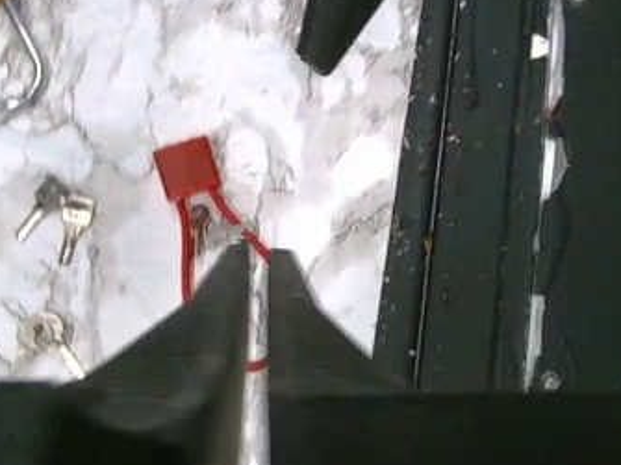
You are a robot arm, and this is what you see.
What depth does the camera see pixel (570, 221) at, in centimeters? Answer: approximately 44.1 centimeters
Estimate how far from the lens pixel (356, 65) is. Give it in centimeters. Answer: approximately 44.8 centimeters
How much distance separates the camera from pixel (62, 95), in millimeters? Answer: approximately 437 millimeters
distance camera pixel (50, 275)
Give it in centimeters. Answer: approximately 42.5 centimeters
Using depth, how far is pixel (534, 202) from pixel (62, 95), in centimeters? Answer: approximately 29.6 centimeters
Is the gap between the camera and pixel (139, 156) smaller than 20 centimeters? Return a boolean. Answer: false
